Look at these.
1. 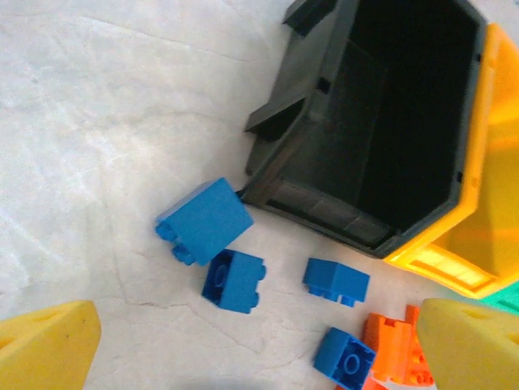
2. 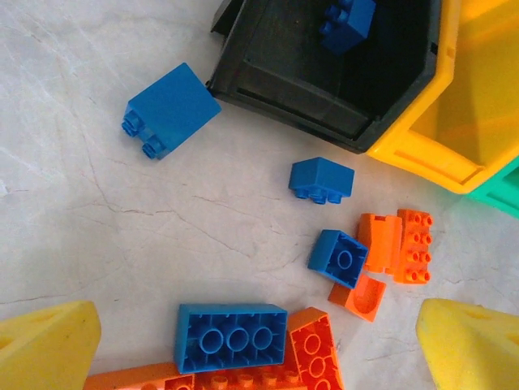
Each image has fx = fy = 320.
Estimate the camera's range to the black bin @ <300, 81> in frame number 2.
It's about 18.5 centimeters away.
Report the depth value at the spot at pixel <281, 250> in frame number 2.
It's 22.5 centimeters away.
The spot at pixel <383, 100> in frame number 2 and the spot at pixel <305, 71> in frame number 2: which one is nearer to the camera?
Looks like the spot at pixel <383, 100> in frame number 2.
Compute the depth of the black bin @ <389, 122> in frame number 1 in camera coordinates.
The black bin @ <389, 122> in frame number 1 sits about 25.6 centimeters away.
